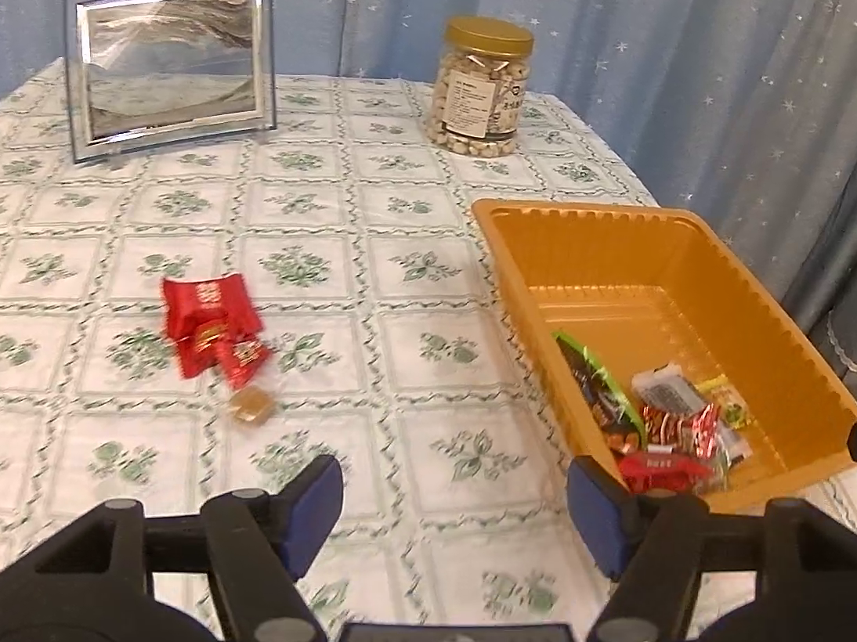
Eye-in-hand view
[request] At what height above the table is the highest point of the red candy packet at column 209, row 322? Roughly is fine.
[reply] 3 cm
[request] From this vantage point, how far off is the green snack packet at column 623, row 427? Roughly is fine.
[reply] 34 cm
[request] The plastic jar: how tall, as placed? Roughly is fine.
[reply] 13 cm
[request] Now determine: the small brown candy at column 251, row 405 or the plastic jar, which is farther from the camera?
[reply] the plastic jar
